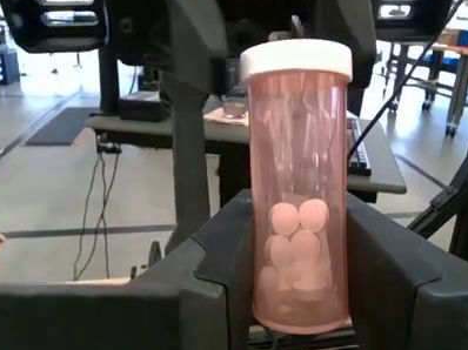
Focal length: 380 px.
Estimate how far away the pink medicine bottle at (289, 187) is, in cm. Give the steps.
Physical size ≈ 2.2 cm
Opposite edges: (252, 189), (346, 184)
Size in pixels = √((346 - 252)² + (189 - 184)²) = 94 px
Distance from the camera = focal length · physical size / size in pixels = 380 · 2.2 / 94 = 8.9 cm
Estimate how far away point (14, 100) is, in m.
4.82
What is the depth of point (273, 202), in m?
0.09
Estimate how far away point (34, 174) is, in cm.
288.5
